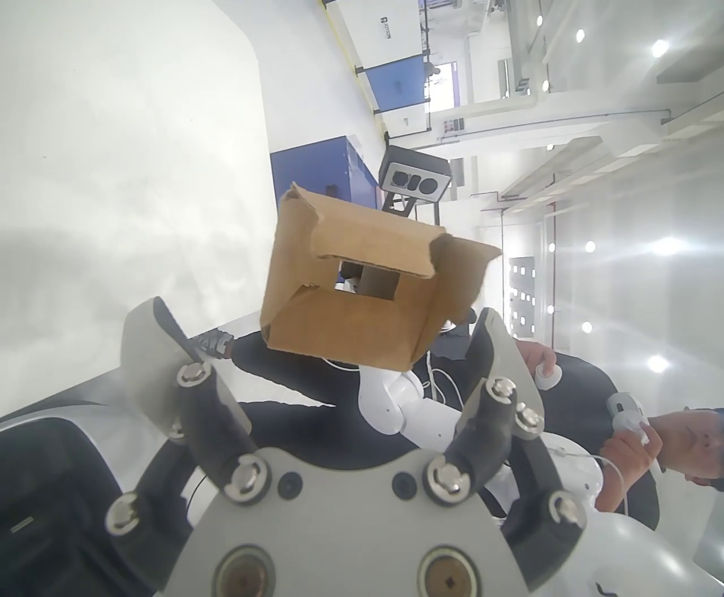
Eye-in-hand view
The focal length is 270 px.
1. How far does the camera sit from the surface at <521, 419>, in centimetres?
8 centimetres from the camera.
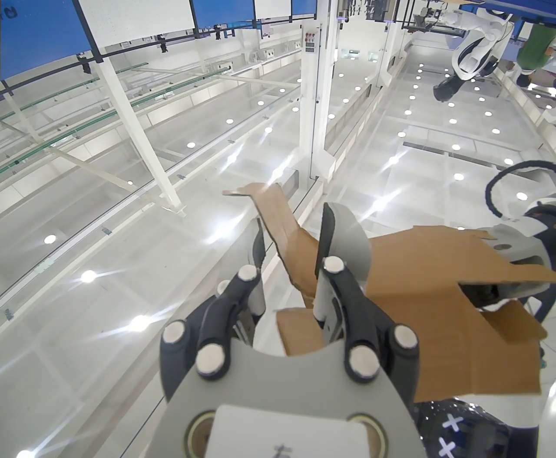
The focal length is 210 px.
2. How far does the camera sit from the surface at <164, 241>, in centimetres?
410 centimetres from the camera.
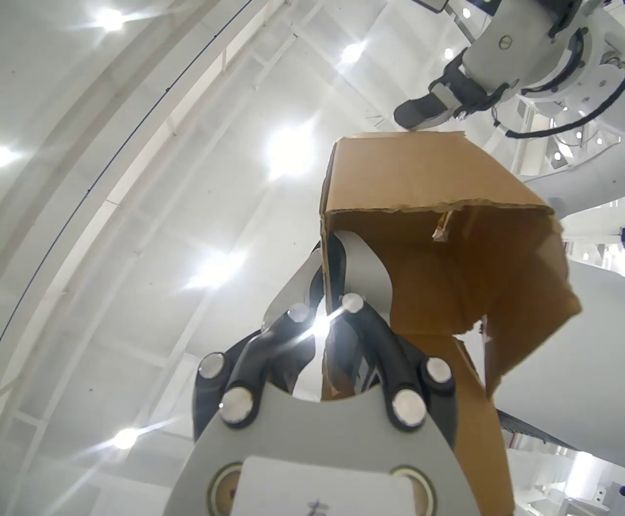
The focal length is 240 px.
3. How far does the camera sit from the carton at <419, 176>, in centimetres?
10 centimetres from the camera.
